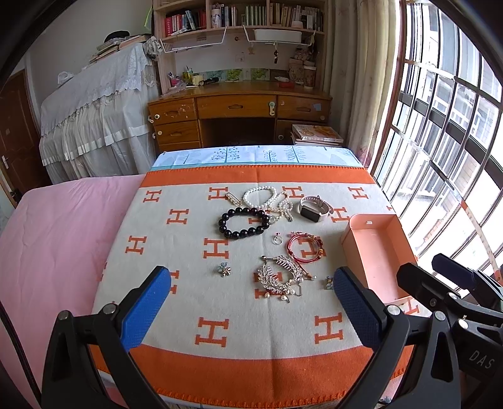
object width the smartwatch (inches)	2.4
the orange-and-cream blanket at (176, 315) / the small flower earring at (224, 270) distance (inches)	4.3
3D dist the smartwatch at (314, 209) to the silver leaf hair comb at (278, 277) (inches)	7.0
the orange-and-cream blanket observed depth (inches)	10.1
